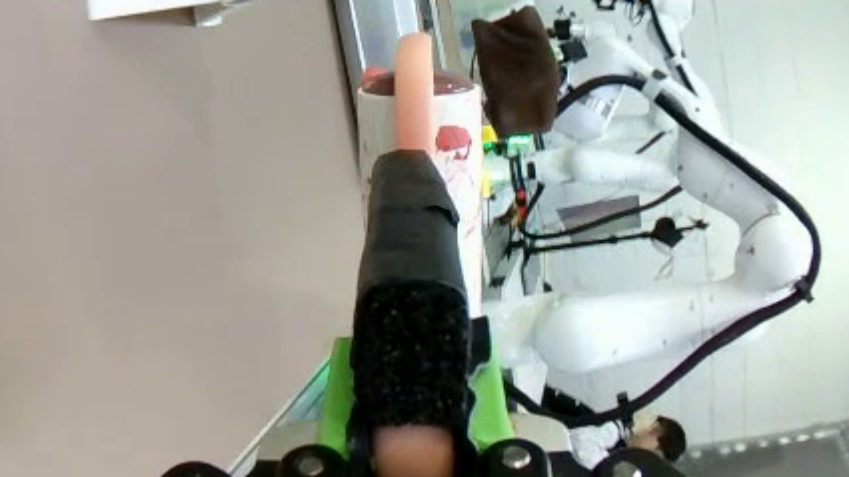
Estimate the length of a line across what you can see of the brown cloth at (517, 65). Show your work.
True span: about 15.2 cm
Endpoints: (508, 14), (530, 132)
Span in the image = sqrt((530 - 508)^2 + (132 - 14)^2) = 120 px
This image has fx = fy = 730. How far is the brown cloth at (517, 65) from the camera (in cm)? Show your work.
Distance from the camera = focal length * true span / span in the image = 730 * 15.2 / 120 = 92.5 cm
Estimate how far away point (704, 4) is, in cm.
334.2
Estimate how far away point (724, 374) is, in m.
3.58
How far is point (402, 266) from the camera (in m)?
0.13
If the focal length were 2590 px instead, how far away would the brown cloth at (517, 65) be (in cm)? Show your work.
Distance from the camera = focal length * true span / span in the image = 2590 * 15.2 / 120 = 328.1 cm
